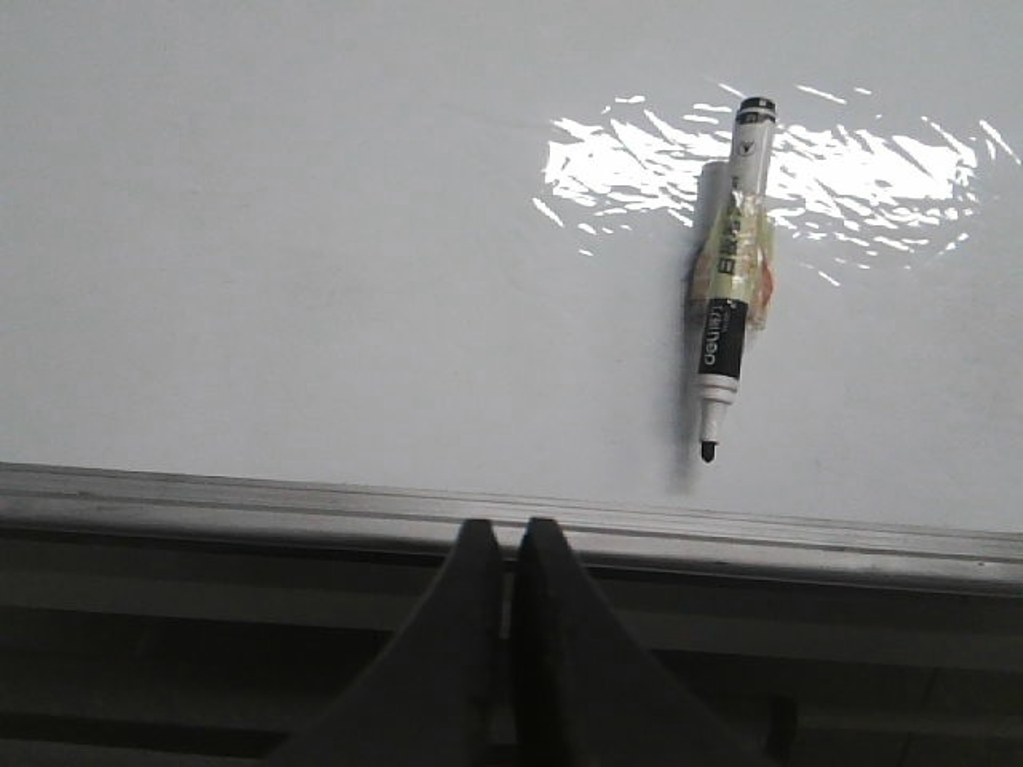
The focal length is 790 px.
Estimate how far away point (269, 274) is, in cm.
29.6
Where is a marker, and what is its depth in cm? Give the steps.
Pixel: (732, 278)
Edges: (707, 461), (758, 98)
Apparent size = √((758 − 707)² + (461 − 98)²) = 367 px
True size ≈ 13.6 cm
Depth = focal length × true size ÷ apparent size = 790 × 13.6 ÷ 367 = 29.3 cm
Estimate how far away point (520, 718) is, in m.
0.103
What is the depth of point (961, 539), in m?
0.289
